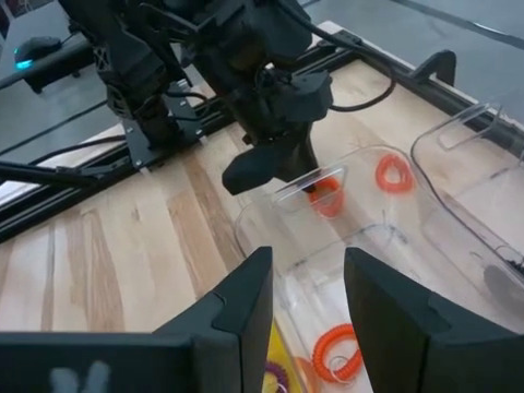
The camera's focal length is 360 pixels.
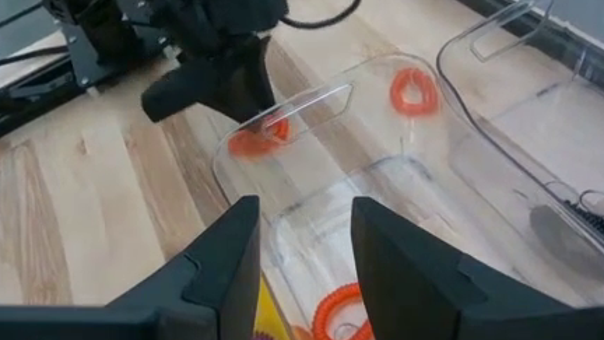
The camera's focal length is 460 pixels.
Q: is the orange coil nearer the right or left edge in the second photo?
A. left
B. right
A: B.
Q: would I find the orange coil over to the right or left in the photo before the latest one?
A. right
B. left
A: A.
